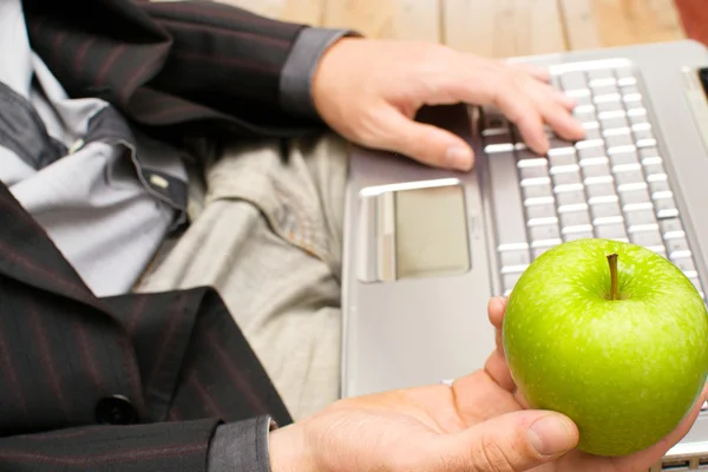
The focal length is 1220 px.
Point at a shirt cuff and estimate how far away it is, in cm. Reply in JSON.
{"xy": [306, 69], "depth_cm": 94.4}
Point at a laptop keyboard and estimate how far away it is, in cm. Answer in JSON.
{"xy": [585, 177], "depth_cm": 83.2}
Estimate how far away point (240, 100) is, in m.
0.969
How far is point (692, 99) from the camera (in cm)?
87.4
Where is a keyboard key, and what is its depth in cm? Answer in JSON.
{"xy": [507, 202], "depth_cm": 83.2}
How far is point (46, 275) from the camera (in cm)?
76.7
